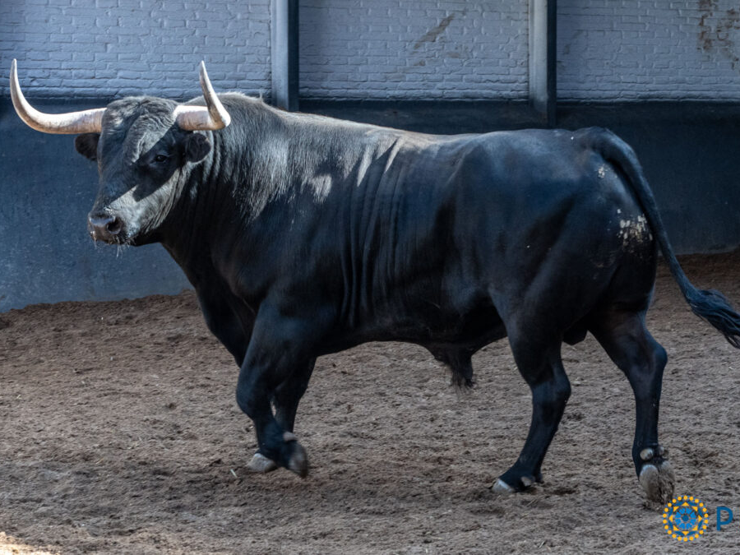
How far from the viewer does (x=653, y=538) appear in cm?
422

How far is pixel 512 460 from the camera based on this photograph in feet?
18.0

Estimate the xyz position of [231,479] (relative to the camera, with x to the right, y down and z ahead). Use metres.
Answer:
(-0.69, 1.01, 5.31)

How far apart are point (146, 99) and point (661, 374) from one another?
2749 mm

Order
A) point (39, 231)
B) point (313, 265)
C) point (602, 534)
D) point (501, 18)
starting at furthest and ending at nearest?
1. point (501, 18)
2. point (39, 231)
3. point (313, 265)
4. point (602, 534)

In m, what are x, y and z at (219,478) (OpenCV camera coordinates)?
(-0.75, 1.01, 5.33)

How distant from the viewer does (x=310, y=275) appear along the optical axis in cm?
504

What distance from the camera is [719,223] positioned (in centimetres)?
1172

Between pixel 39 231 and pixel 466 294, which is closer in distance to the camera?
pixel 466 294

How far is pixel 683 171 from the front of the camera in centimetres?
1157

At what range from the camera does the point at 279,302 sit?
16.5ft

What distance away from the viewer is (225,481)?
529 cm

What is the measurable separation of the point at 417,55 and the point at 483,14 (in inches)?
35.2

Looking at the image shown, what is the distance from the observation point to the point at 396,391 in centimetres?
701

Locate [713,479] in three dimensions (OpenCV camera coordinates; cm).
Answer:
(161, 95, 500)

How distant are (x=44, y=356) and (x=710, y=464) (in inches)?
204

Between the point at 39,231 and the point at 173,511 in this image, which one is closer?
the point at 173,511

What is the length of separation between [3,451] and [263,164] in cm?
221

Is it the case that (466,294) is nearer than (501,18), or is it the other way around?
(466,294)

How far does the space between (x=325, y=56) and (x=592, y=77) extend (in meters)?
3.10

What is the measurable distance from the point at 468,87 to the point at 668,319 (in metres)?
3.69

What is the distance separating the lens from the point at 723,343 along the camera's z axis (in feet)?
25.7

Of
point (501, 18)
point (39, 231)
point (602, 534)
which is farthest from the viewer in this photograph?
point (501, 18)
